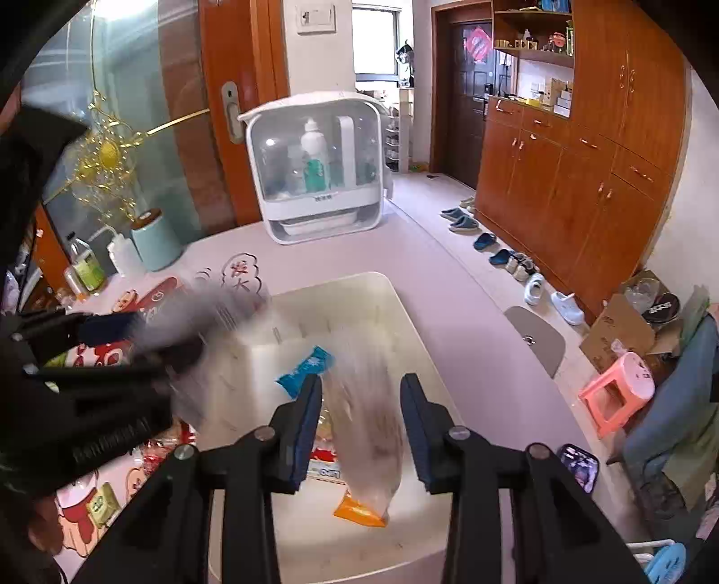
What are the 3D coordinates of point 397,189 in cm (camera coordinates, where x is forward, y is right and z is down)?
(254.9, 37.5, -120.0)

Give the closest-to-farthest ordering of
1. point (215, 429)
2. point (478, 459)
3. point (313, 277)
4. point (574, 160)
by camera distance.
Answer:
point (478, 459) < point (215, 429) < point (313, 277) < point (574, 160)

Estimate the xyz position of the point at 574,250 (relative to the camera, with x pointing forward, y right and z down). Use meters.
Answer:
(1.264, 1.291, -0.353)

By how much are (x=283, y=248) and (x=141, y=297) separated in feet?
1.189

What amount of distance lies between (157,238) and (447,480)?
70.1cm

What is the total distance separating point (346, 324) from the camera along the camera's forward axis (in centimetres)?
39.8

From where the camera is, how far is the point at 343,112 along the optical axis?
42.2 cm

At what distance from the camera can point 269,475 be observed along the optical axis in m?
0.066

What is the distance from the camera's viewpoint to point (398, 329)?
1.096 ft

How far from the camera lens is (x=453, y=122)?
2.451 metres

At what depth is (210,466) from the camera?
0.066 metres

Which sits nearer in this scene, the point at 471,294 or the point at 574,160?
the point at 471,294

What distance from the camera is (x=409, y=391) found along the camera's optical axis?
108 millimetres

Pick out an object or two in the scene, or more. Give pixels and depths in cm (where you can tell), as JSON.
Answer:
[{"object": "phone", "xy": [579, 465]}, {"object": "orange packet", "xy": [359, 512], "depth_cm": 21.8}, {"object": "white bin", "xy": [404, 314], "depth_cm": 30.4}, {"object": "clear snack bag", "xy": [369, 422]}, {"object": "blue packet", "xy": [305, 368]}]

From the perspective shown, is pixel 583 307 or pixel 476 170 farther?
pixel 476 170

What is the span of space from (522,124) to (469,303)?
5.518ft

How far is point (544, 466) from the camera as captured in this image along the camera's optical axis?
5.7 cm

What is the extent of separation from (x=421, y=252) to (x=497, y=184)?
1.688 meters
